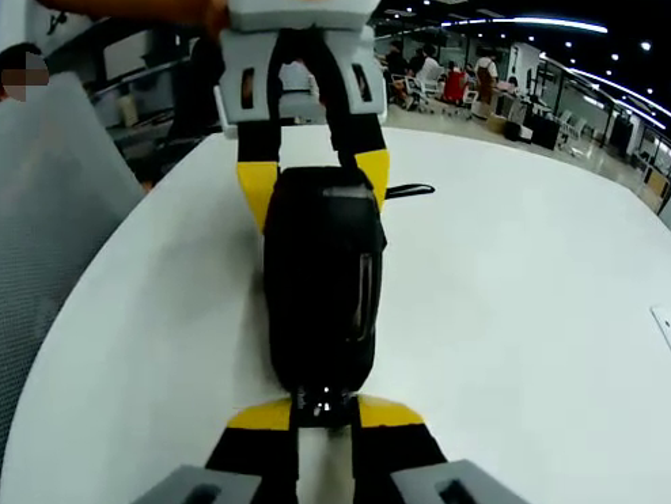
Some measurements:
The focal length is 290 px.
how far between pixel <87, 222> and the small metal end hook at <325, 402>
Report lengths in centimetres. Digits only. 28.9
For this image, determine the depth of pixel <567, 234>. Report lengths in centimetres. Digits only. 25.8
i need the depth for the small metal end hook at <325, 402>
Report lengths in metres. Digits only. 0.105
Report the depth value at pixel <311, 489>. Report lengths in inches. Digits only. 3.5
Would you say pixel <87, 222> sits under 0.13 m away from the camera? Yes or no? no
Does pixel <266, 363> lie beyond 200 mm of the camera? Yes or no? no
